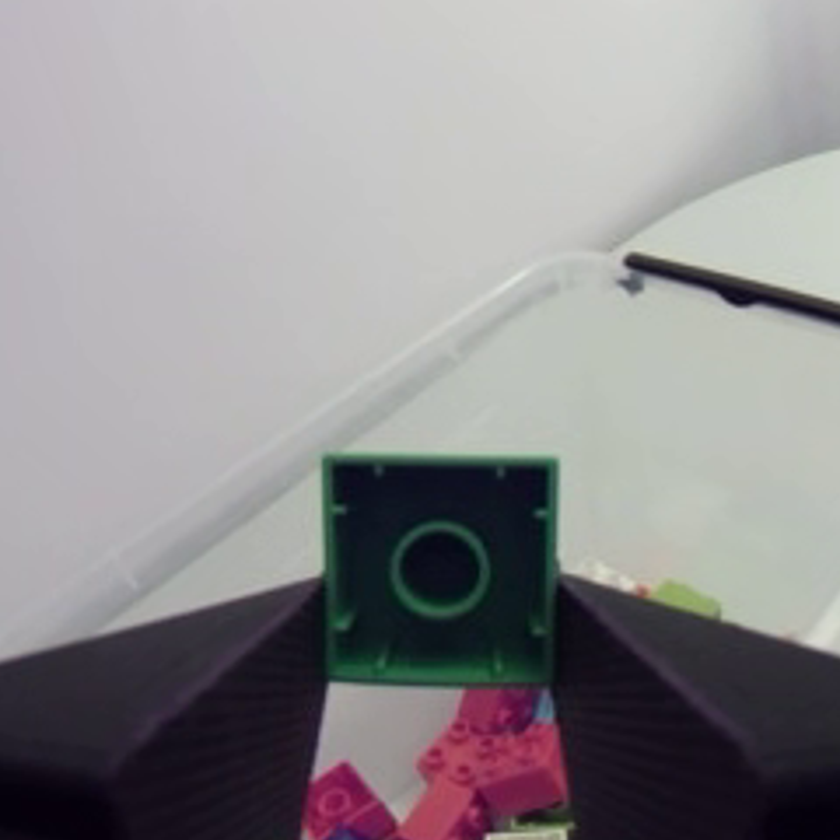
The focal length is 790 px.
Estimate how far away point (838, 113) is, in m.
0.955
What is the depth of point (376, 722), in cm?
30.7
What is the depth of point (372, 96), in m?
0.524
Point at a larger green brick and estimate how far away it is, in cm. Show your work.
Position in the image: (442, 519)
Opposite edges: (327, 570), (554, 570)
Apparent size = 554 - 327 = 227 px
Actual size ≈ 3.0 cm
Depth = focal length · actual size / apparent size = 790 · 3.0 / 227 = 10.4 cm
